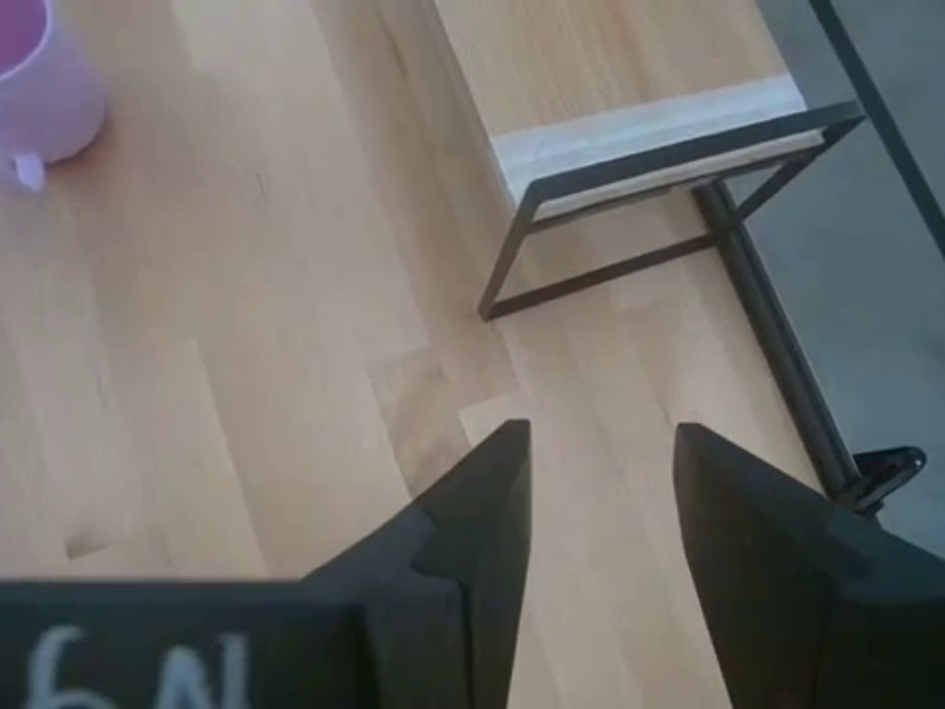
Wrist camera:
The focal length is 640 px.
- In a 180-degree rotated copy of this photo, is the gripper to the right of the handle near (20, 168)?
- no
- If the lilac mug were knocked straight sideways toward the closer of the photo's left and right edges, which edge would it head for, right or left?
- left
